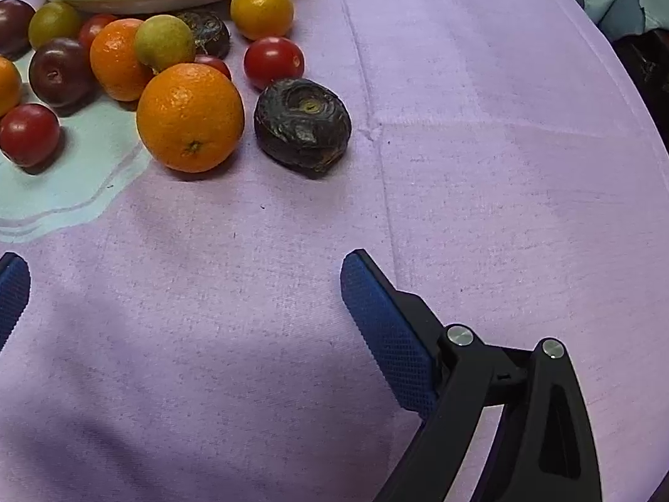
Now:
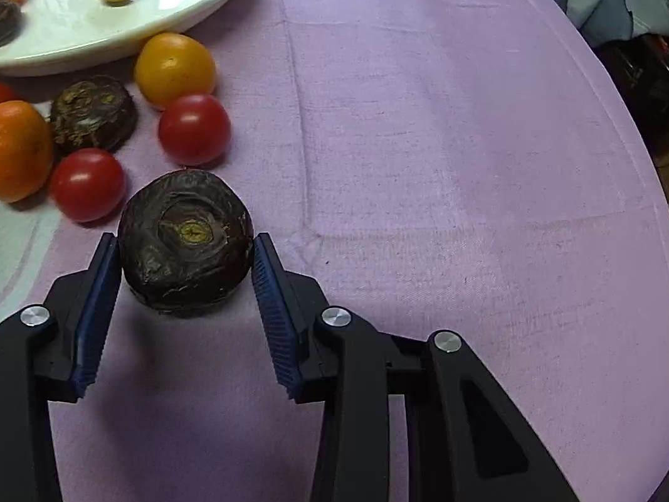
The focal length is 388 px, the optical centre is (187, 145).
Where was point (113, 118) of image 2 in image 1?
[215, 37]
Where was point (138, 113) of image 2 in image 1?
[230, 41]
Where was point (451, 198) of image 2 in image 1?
[477, 106]
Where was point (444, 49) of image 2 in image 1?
[466, 9]
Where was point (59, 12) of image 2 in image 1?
out of view
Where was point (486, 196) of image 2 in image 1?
[504, 107]
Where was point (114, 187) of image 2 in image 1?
hidden
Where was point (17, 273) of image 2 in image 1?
[133, 154]
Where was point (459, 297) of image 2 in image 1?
[492, 172]
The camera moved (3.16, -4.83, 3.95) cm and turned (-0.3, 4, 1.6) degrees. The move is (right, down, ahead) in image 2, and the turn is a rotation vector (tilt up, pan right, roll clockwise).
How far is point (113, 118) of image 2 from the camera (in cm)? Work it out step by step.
Same point in image 1: (215, 37)
Lens distortion: small
Corrected for the turn = (215, 37) rotated by (0.3, -4, -1.6) degrees = (185, 35)
Parallax in y = 35 - 118 = -83 px
Pixels from centre = 35 - 145 = -110 px
Depth = (focal length * move down - pixels from centre * move ahead) / parallax = (388 * (-4.83) - (-110) * 3.95) / (-83) = (-1874.04 - (-434.5)) / (-83) = -1439.54 / (-83) = 17.3 cm
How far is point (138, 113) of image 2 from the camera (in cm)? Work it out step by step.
Same point in image 1: (230, 41)
Lens distortion: small
Corrected for the turn = (230, 41) rotated by (0.3, -4, -1.6) degrees = (200, 39)
Parallax in y = 39 - 113 = -74 px
Pixels from centre = 39 - 145 = -106 px
Depth = (focal length * move down - pixels from centre * move ahead) / parallax = (388 * (-4.83) - (-106) * 3.95) / (-74) = (-1874.04 - (-418.7)) / (-74) = -1455.34 / (-74) = 19.7 cm
